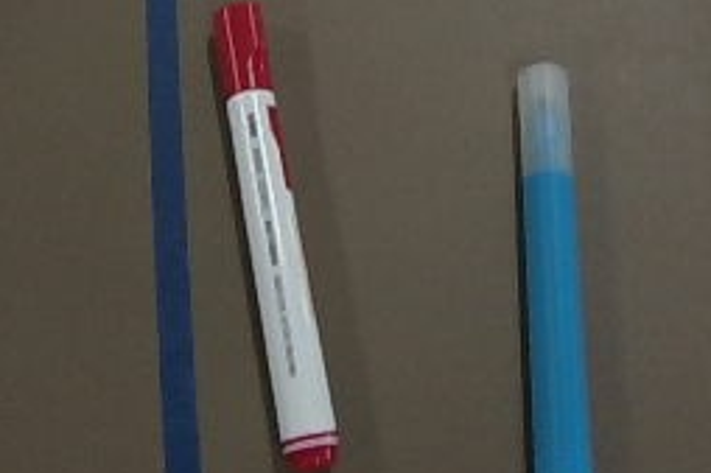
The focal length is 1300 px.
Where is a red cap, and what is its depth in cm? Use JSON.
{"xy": [242, 43], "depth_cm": 40.5}
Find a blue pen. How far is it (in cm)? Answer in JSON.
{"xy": [547, 141], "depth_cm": 39.3}
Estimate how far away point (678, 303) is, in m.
0.38
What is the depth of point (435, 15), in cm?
42.1
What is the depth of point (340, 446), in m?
0.37
